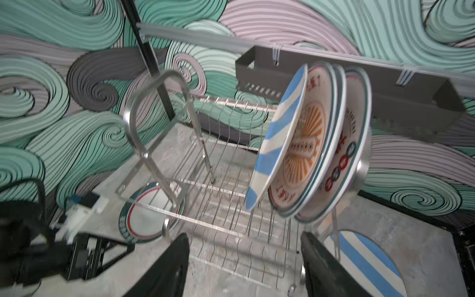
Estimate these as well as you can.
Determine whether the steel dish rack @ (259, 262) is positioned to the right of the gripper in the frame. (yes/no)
Yes.
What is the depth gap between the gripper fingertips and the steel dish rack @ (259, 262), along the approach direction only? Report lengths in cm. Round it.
21
